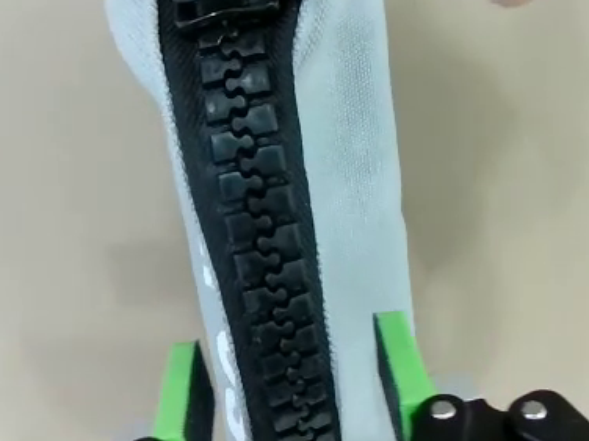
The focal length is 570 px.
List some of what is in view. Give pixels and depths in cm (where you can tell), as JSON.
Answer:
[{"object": "grey pencil pouch", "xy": [351, 124]}, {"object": "black zipper", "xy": [249, 204], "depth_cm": 11.0}]

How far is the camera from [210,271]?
11.6 centimetres

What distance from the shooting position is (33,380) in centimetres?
24.1

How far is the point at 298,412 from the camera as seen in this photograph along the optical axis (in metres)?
0.126

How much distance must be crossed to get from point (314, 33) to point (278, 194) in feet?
0.121

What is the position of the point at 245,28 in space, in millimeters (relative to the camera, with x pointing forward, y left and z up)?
(107, 10, 37)

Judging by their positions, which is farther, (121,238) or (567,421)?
(121,238)

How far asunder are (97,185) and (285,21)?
0.126 m

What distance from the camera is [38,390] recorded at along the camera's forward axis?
242 mm

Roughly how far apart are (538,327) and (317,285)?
151mm

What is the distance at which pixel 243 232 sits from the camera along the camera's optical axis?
111 millimetres

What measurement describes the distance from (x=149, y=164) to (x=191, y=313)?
0.206 feet

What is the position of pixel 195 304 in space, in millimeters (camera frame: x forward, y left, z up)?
(223, 39, -34)

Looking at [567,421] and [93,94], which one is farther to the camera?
[93,94]

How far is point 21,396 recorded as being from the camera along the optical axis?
244 mm

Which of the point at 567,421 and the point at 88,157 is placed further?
the point at 88,157

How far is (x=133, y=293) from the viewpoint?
0.222 metres

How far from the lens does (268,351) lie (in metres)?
0.119
